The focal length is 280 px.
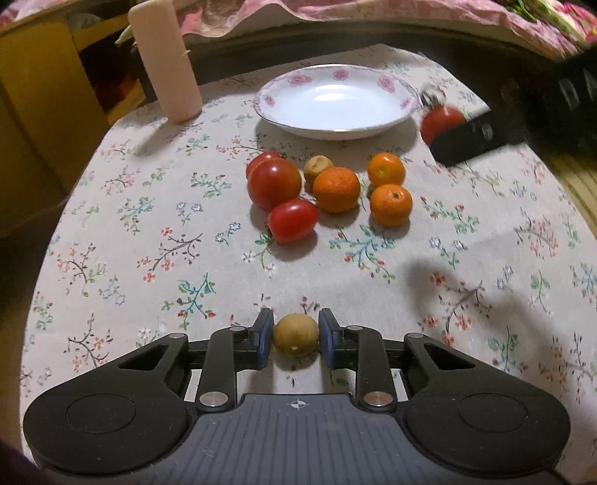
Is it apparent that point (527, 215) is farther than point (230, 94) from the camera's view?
No

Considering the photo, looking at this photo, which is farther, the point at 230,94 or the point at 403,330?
the point at 230,94

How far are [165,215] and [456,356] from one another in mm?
240

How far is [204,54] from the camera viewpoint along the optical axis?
344 mm

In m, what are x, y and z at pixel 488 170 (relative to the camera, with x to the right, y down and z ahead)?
(0.188, -0.079, 0.217)

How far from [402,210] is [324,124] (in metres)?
0.14

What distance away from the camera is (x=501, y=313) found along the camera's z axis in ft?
0.48

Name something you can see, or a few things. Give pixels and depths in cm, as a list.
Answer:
- tall pink cylinder (166, 62): 25.4 cm
- rose-rimmed plate (269, 100): 28.7 cm
- floral tablecloth (149, 231): 22.1 cm
- small brownish-yellow fruit (295, 334): 13.9 cm

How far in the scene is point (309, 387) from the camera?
0.14 meters

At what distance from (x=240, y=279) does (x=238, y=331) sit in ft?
0.28

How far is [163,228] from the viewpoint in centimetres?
22.1

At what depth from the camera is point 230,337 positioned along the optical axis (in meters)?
0.10

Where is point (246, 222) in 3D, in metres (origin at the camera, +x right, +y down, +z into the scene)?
(-0.039, -0.023, 0.215)

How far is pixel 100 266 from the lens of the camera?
204mm

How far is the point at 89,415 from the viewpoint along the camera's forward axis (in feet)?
0.14

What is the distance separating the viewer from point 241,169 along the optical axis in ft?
0.83

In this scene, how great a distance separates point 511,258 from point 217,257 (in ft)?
0.74

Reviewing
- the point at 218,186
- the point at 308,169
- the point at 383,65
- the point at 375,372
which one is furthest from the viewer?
the point at 383,65
